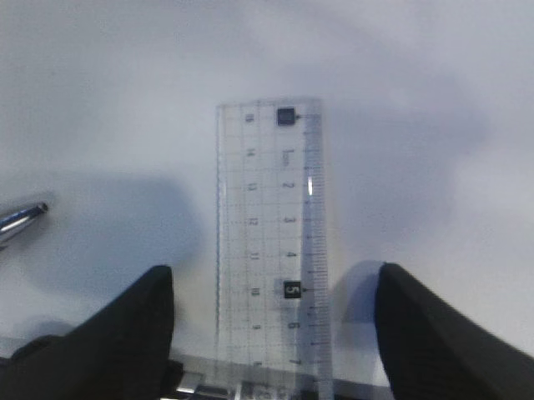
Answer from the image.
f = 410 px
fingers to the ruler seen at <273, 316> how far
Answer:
0.007 m
